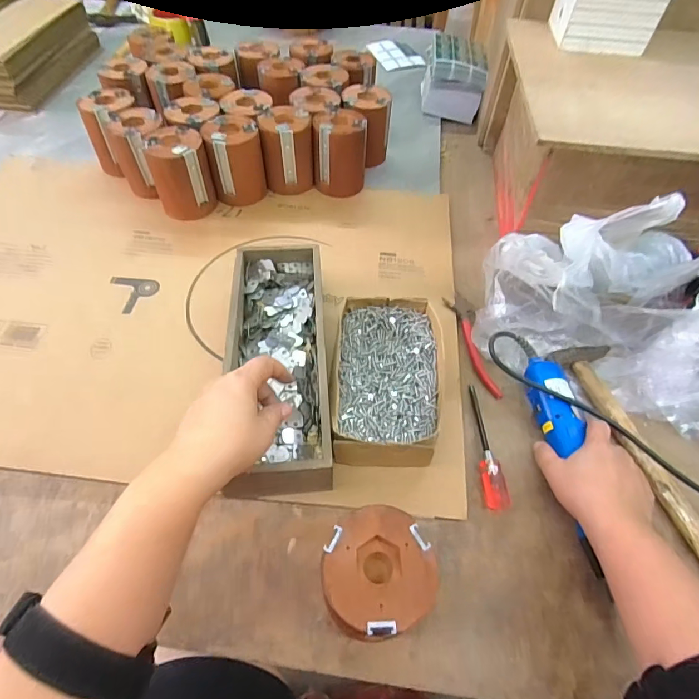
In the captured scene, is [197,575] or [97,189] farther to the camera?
[97,189]

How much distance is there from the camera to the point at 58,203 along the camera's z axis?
24.95 inches

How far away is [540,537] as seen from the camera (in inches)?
15.63

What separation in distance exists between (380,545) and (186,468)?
149 millimetres

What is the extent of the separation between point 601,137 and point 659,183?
104mm

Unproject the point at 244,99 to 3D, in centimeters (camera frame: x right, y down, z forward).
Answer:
(-15.8, -37.4, 64.2)

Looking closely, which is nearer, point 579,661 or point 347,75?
point 579,661

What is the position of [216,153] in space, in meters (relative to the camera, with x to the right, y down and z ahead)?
(-0.182, -0.266, 0.584)

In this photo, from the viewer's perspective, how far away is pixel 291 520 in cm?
40.2

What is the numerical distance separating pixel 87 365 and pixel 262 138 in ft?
1.243

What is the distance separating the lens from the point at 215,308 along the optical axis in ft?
1.762

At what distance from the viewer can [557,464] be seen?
0.389 m

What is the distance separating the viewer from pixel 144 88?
68.7 centimetres

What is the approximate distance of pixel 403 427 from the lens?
415 mm

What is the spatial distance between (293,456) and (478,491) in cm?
18.5

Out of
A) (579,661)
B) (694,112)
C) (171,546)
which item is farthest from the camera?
(694,112)

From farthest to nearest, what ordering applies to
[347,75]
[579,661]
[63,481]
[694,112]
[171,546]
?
[347,75], [694,112], [63,481], [579,661], [171,546]

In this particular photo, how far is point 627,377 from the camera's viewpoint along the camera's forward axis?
0.494m

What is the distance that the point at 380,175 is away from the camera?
2.315 ft

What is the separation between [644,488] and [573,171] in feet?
1.114

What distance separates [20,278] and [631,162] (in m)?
0.740

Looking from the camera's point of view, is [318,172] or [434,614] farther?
[318,172]

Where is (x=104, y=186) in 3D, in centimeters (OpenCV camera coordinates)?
(-37.2, -24.8, 65.2)
